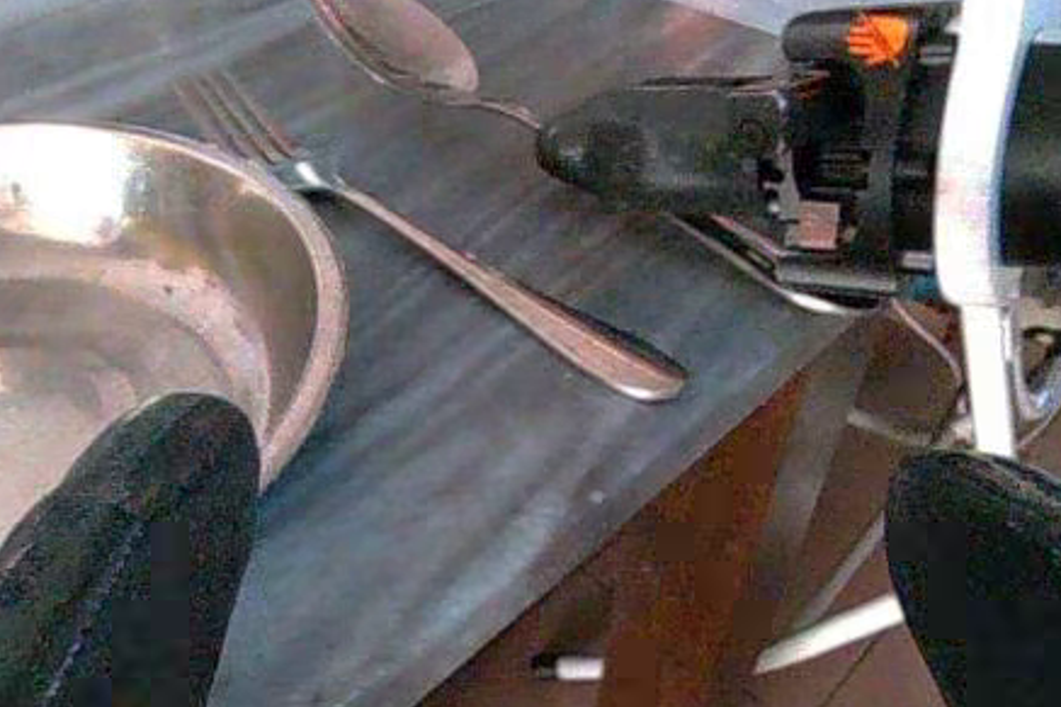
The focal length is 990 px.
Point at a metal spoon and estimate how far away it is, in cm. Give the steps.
Position in the image: (384, 30)
Endpoints: (388, 84), (439, 20)
Apparent span = √((439 - 388)² + (84 - 20)²) = 82 px
Real span ≈ 2.6 cm
Depth = focal length × real span / apparent span = 990 × 2.6 / 82 = 31.4 cm
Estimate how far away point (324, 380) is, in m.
0.181
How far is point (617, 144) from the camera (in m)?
0.239
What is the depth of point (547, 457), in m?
0.203
